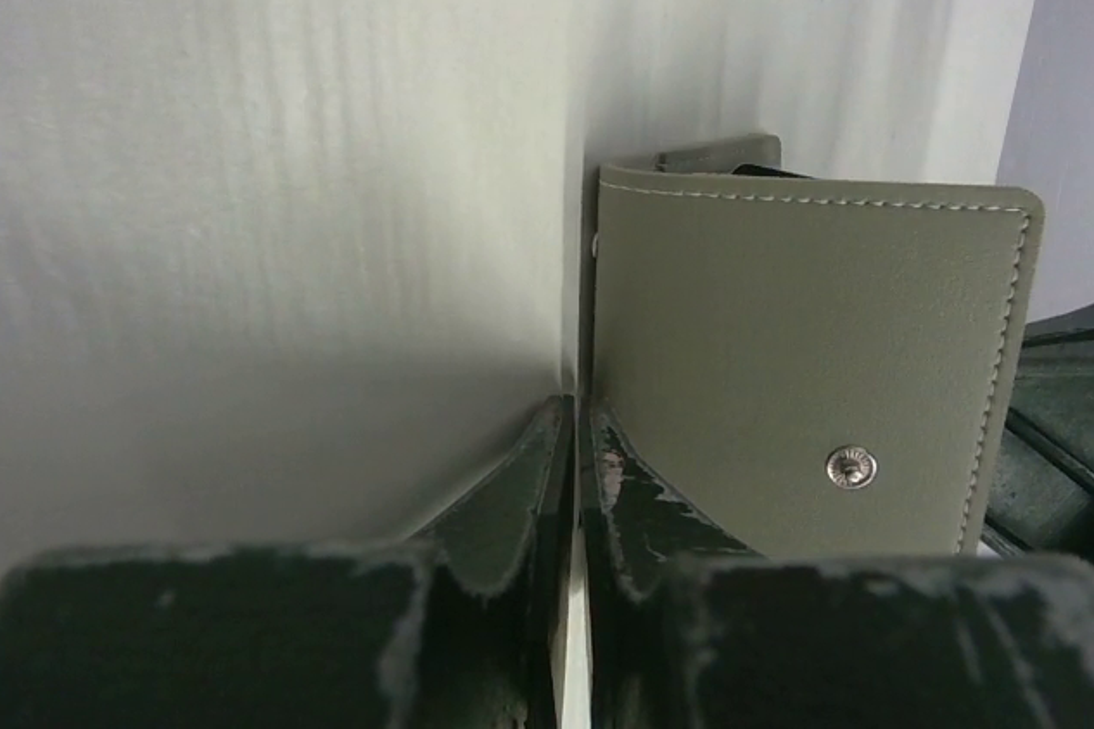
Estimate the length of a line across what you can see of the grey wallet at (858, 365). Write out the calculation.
Real span ~ 7.5 cm
Edge pixels: (593, 309), (1009, 397)
Apparent span = sqrt((1009 - 593)**2 + (397 - 309)**2) = 425 px
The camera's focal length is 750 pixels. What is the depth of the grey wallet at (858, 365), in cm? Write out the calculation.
Depth = focal length * real span / apparent span = 750 * 7.5 / 425 = 13.2 cm
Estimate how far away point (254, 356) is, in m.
0.09
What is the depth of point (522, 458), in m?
0.10
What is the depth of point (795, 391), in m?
0.13
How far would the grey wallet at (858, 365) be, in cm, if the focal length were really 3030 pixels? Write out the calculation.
Depth = focal length * real span / apparent span = 3030 * 7.5 / 425 = 53.5 cm
